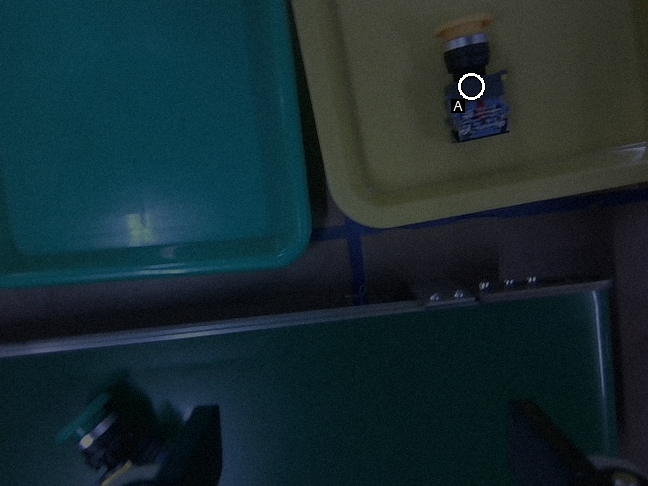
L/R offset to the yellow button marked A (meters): 0.080 right
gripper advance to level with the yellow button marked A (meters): 0.155
